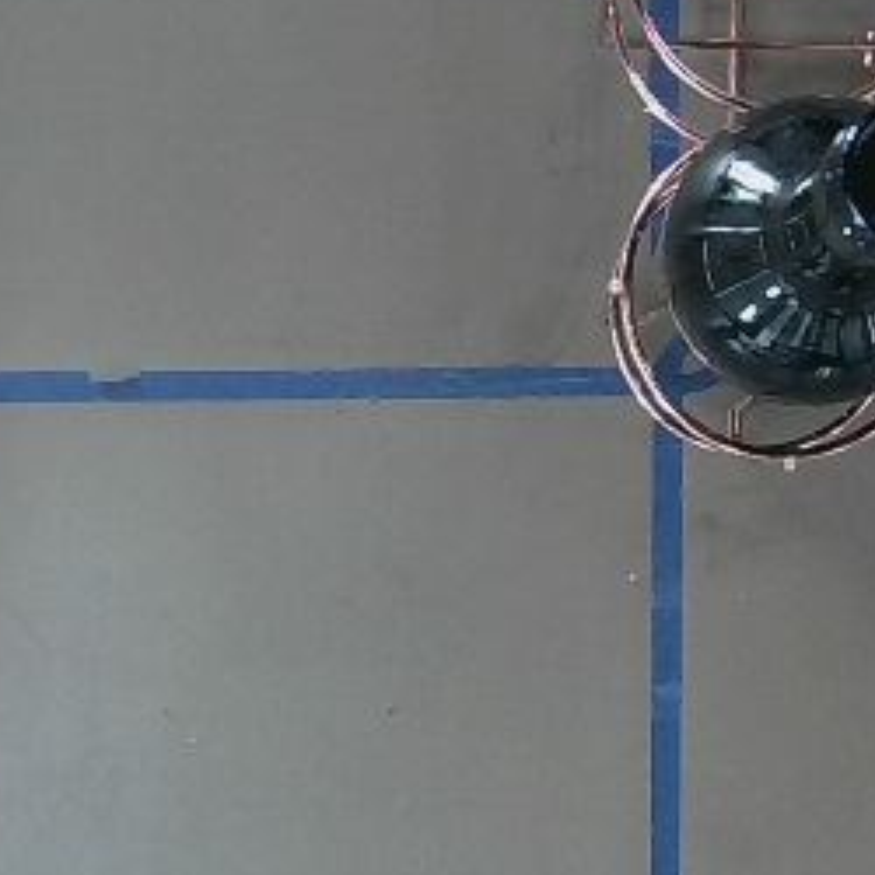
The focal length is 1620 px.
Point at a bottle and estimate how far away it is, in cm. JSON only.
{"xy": [820, 215], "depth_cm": 30.2}
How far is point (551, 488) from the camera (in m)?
0.54
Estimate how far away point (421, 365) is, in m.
0.53
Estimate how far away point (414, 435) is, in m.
0.54
